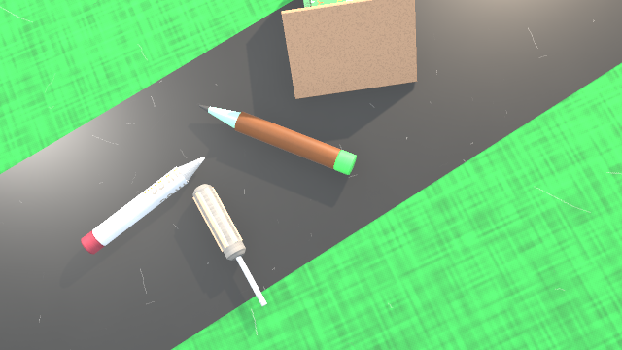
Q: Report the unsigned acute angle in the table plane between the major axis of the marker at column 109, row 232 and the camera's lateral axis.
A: 38 deg
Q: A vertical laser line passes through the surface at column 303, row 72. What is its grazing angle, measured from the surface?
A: 42 deg
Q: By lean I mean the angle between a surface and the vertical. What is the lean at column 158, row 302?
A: 90 deg
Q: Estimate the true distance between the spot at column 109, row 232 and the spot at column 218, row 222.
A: 0.09 m
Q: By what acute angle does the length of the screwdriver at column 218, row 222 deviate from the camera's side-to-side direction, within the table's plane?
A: 60 deg
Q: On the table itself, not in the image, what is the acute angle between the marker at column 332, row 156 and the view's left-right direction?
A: 23 deg
